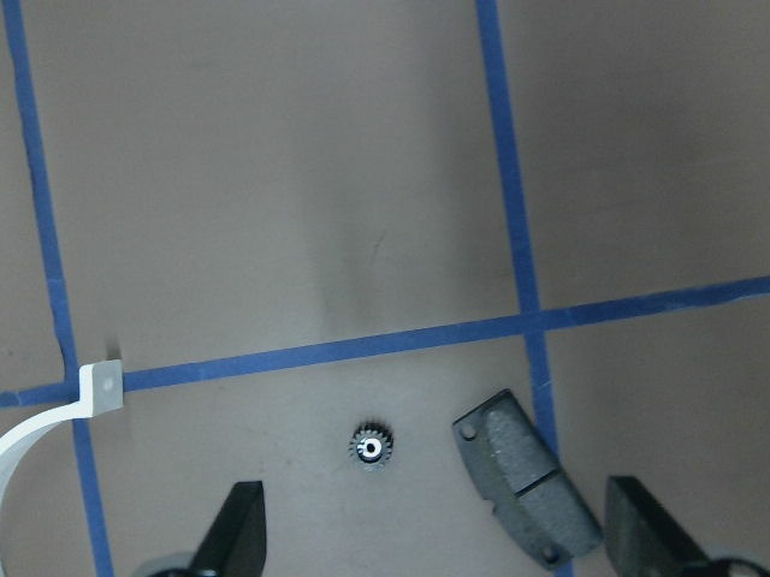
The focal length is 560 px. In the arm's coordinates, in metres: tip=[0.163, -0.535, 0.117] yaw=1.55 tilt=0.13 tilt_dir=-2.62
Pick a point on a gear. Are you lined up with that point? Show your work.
Gear: pixel (369, 447)
Going straight down, the gripper lands at: (431, 402)
Gap right in the picture ≈ -0.032 m
Gap up in the picture ≈ -0.024 m
Picture right, in the arm's axes = (cos(yaw), sin(yaw)) = (cos(1.55), sin(1.55)) = (0.021, 1.000)
Picture up, in the arm's axes = (-sin(yaw), cos(yaw)) = (-1.000, 0.021)
Move = gap right · picture right + gap up · picture up = -0.032 · (0.021, 1.000) + (-0.024) · (-1.000, 0.021) = (0.023, -0.033) m
New position = tip + move = (0.163, -0.535) + (0.023, -0.033) = (0.186, -0.568) m
Distance to move = √(0.023² + (-0.033)²) = 0.040 m
Lined up (within 0.02 m)? 0.040 ≥ 0.02, so no
